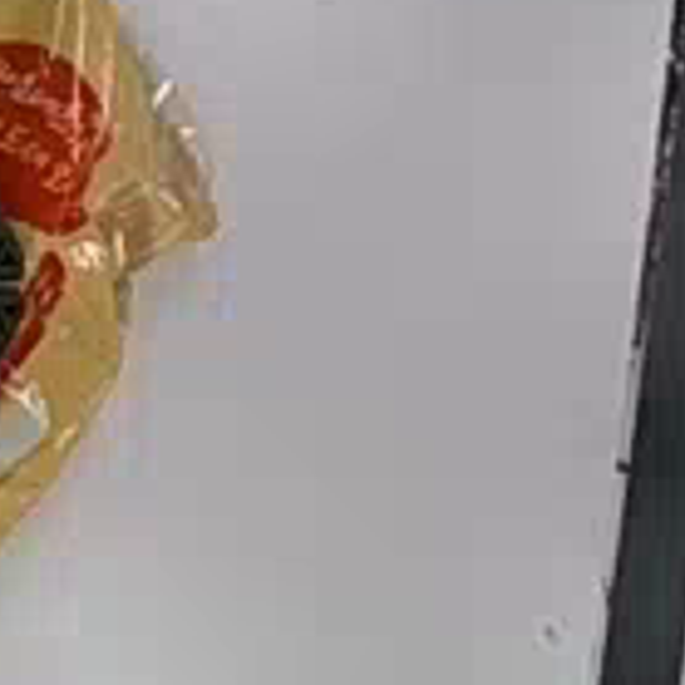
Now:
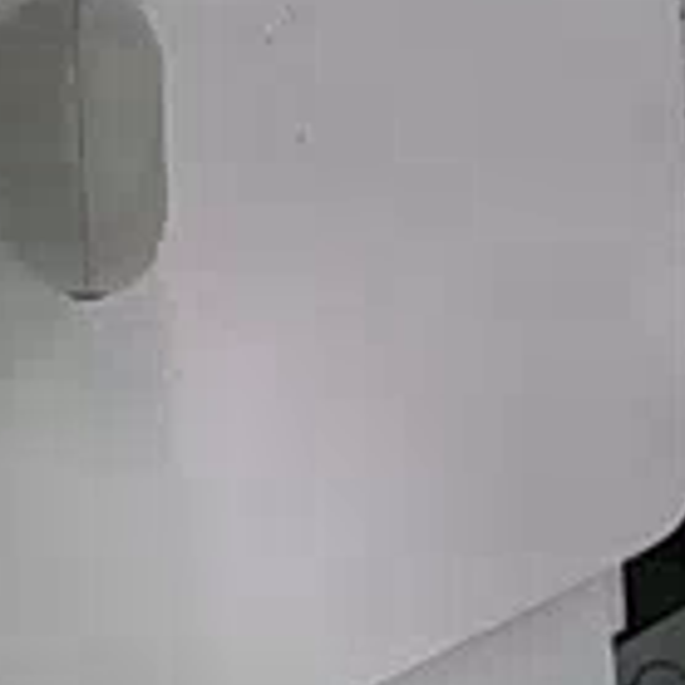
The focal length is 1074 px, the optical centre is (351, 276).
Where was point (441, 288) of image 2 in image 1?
out of view
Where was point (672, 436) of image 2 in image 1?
out of view
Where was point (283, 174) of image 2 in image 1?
out of view
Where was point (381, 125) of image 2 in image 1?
out of view
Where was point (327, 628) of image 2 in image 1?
out of view
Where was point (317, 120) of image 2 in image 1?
out of view
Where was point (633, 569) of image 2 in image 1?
out of view
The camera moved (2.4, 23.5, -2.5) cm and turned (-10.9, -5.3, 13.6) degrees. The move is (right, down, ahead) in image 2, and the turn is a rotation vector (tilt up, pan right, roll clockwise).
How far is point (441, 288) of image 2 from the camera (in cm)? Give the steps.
Match in image 1: out of view, so can't triangulate
Depth ~ 36.8 cm
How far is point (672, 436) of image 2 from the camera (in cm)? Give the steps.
Match in image 1: out of view, so can't triangulate
Depth ~ 46.3 cm
